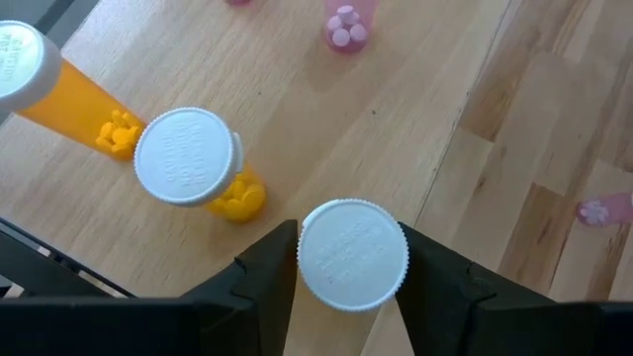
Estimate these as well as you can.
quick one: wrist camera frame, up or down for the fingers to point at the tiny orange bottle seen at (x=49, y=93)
up
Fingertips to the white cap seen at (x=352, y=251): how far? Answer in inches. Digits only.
1.4
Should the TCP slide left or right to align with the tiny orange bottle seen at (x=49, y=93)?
left
